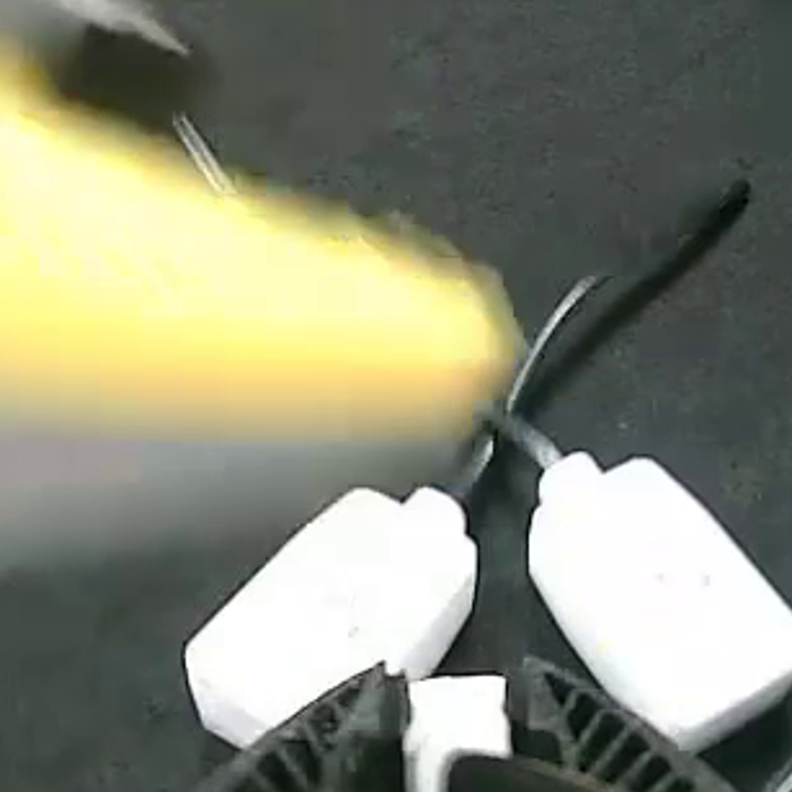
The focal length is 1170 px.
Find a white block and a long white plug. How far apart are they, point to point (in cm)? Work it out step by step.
White block: at (339, 612), depth ≈ 19.5 cm
Long white plug: at (669, 589), depth ≈ 19.9 cm
Difference in the image plane ≈ 5.6 cm
Depth difference = 19.9 − 19.5 = 0.4 cm
Straight-line distance = √(difference in the image plane² + depth difference²) = √(5.6² + 0.4²) = 5.6 cm
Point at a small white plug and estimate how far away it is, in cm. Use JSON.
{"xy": [455, 749], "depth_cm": 12.0}
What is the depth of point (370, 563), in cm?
20.1
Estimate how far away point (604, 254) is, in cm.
27.4
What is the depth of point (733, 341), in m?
0.26
